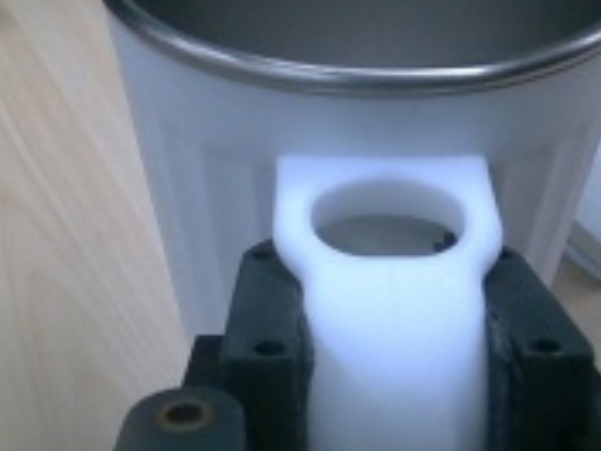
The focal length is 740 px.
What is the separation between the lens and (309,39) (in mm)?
192

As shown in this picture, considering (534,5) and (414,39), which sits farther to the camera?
(414,39)

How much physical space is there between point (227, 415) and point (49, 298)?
17.9 centimetres

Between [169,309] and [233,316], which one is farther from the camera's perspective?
[169,309]

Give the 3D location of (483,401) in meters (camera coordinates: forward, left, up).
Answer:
(0.079, -0.020, -0.019)

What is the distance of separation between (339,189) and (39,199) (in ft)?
0.63

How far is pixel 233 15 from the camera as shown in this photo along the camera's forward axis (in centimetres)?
18.0

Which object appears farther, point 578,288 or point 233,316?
point 578,288

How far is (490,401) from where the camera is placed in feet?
0.26

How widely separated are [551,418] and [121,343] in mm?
167

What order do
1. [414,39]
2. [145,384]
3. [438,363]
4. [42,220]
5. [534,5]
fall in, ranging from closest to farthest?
[438,363], [534,5], [414,39], [145,384], [42,220]

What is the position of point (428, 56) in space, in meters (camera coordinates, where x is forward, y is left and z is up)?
(0.192, -0.033, 0.043)

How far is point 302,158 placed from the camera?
0.337 feet

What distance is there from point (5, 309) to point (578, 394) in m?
0.20

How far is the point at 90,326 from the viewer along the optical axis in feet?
0.74

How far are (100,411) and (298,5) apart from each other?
0.399ft

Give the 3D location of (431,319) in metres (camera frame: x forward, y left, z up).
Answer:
(0.081, -0.014, -0.010)

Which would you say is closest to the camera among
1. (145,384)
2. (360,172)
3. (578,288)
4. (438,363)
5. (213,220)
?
(438,363)

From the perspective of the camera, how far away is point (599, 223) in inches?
9.25

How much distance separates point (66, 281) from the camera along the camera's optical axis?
23.8cm

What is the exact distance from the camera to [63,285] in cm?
23.7

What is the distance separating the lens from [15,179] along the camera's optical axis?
0.892 ft
